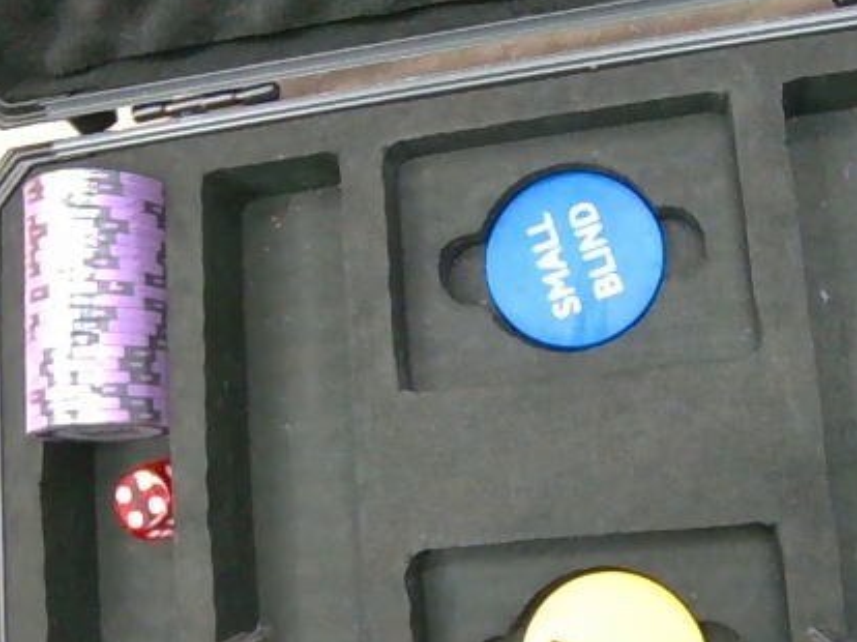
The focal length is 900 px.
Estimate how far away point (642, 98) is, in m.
0.23
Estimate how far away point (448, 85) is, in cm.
23.6
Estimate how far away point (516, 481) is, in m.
0.22
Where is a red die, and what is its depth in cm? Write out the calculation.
Location: (148, 485)
Edge pixels: (143, 464), (143, 539)
Apparent span = 539 − 464 = 75 px
True span ≈ 2.0 cm
Distance = focal length × true span / apparent span = 900 × 2.0 / 75 = 24.0 cm
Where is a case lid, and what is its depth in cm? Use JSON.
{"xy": [73, 15], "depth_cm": 24.7}
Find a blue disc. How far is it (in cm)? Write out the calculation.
Location: (574, 243)
Edge pixels: (485, 259), (665, 259)
Apparent span = 665 − 485 = 180 px
True span ≈ 4.9 cm
Distance = focal length × true span / apparent span = 900 × 4.9 / 180 = 24.5 cm
